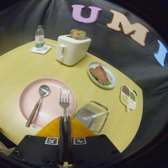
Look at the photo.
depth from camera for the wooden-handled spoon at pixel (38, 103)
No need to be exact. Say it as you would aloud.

two hundred fourteen millimetres

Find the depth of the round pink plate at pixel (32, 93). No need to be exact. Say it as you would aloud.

two hundred forty-four millimetres

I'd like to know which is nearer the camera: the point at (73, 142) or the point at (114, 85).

the point at (73, 142)

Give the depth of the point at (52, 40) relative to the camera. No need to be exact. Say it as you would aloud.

six hundred two millimetres

